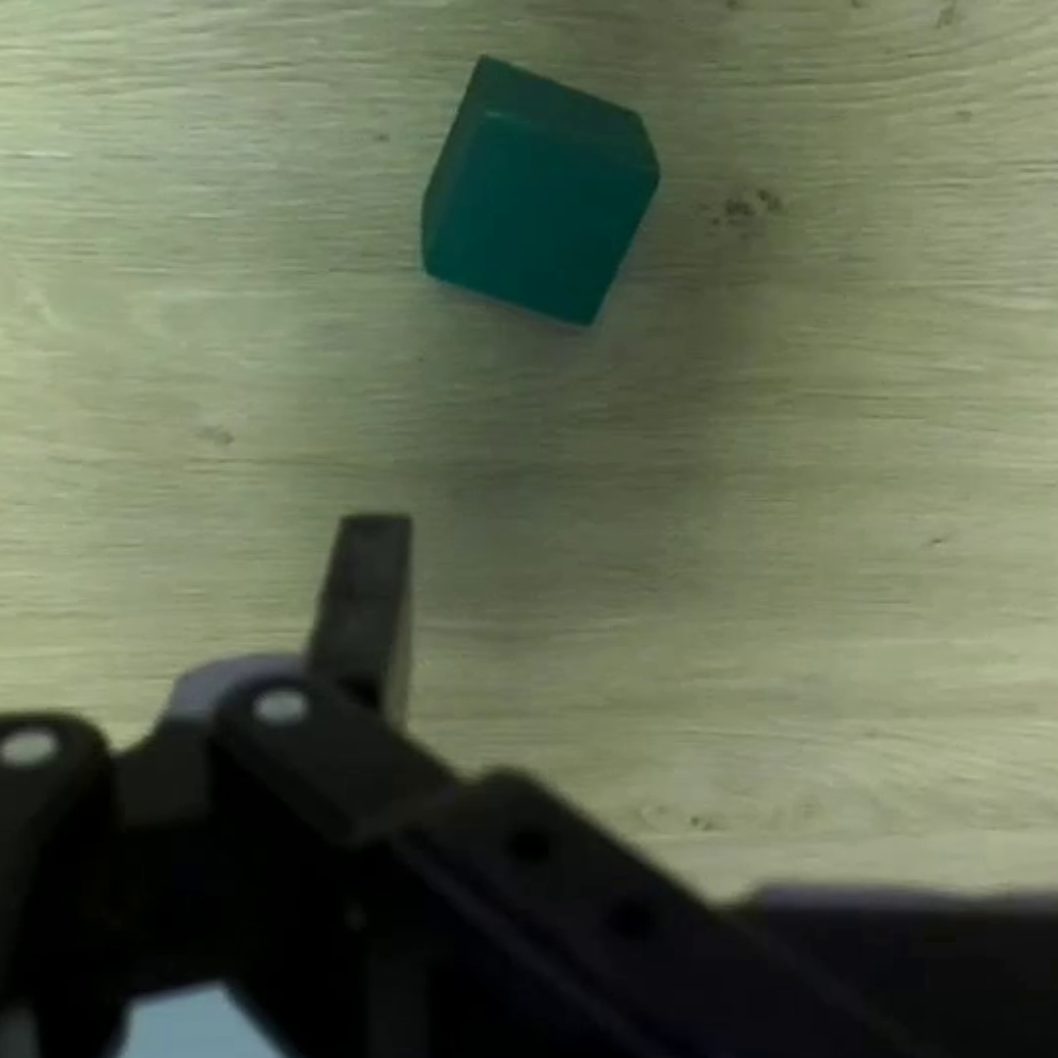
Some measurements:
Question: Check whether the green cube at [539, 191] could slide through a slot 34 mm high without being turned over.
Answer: nope

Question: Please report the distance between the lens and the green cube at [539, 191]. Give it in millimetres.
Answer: 381 mm

